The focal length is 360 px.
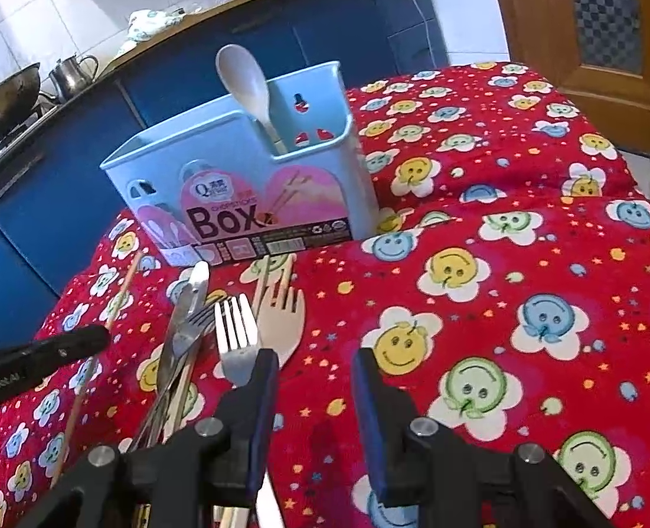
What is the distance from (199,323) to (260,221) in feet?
0.262

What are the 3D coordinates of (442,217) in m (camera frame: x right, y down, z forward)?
(0.085, -0.034, 0.251)

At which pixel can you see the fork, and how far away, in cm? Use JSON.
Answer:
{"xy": [237, 336], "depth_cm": 20.0}

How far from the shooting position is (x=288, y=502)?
0.130 m

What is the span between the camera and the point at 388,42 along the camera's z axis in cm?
107.0

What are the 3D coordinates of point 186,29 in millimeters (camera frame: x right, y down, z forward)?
(-298, -516, 632)

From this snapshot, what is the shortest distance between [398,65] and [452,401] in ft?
4.190

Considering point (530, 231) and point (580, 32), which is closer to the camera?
point (530, 231)

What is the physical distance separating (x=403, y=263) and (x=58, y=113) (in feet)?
2.326

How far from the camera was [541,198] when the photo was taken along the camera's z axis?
225mm

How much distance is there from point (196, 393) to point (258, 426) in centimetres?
12.7

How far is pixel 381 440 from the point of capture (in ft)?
0.243

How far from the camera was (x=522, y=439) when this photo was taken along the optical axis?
11.5 cm

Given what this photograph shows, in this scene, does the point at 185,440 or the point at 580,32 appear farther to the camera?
the point at 580,32

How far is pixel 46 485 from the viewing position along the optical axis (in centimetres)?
16.6

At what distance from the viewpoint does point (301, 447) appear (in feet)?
0.485

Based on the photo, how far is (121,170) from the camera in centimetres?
23.5

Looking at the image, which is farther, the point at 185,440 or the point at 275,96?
the point at 275,96
